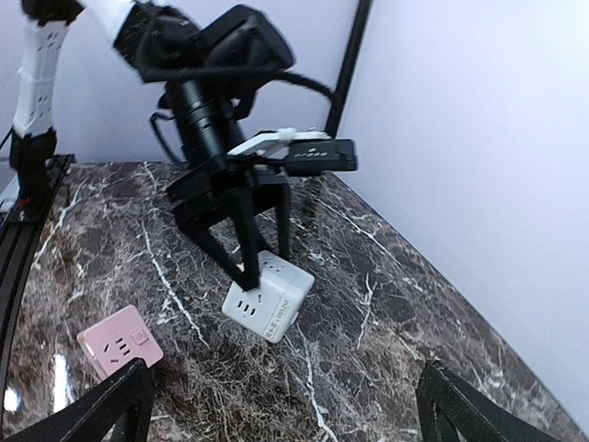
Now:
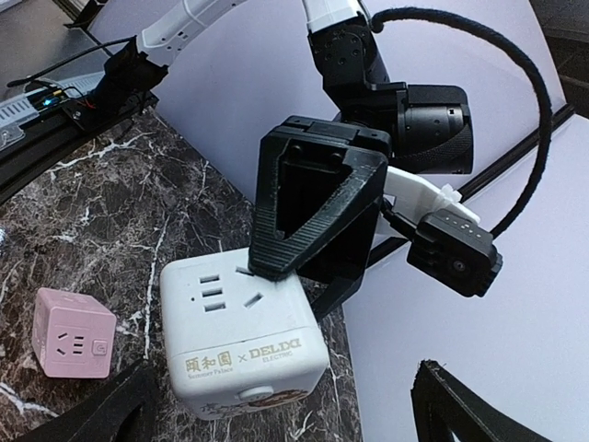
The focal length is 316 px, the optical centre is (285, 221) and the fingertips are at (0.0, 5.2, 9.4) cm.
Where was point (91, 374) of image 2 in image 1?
[150, 362]
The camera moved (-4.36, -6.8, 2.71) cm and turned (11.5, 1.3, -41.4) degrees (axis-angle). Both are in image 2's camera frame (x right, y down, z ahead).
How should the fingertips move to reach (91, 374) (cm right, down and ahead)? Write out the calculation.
Match in image 1: (150, 362)
Lens distortion: too large to triangulate
Depth ≈ 20.4 cm
Right of the camera ≈ -15.9 cm
Down from the camera ≈ 12.5 cm
Offset = (right, down, depth) - fingertips = (-15.9, 12.5, 20.4) - (0.0, 5.2, 9.4) = (-15.9, 7.3, 11.0) cm
Between the fingers? no
